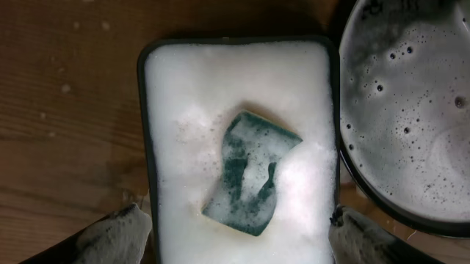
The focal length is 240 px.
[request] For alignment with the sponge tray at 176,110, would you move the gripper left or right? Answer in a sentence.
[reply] To center on the sponge tray at 176,110, the arm must translate left.
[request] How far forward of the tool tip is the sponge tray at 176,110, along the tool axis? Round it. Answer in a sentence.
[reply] Counting only the direction the gripper points, the sponge tray at 176,110 is ahead of the jaw tips by 6 inches.
